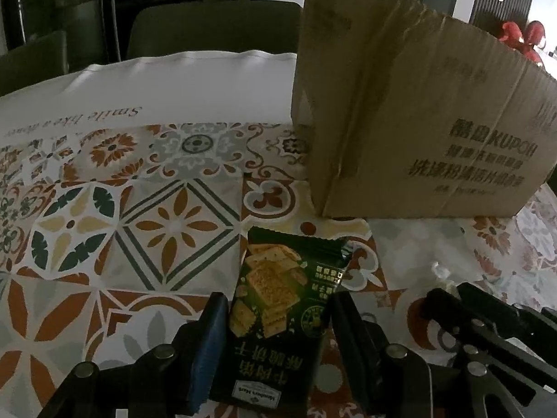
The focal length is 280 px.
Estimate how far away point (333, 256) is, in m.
0.12
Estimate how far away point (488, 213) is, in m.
0.21
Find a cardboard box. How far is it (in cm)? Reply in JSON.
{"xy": [418, 116], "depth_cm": 12.8}
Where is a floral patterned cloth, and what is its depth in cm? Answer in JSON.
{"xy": [63, 252], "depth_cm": 15.7}
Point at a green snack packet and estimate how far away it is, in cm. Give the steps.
Position in the image: (288, 275)
Edge pixels: (231, 308), (324, 330)
Apparent size = √((324 - 231)² + (330 - 308)²) = 96 px
Physical size ≈ 4.1 cm
Depth = focal length · physical size / apparent size = 280 · 4.1 / 96 = 12.0 cm
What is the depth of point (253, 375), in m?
0.11
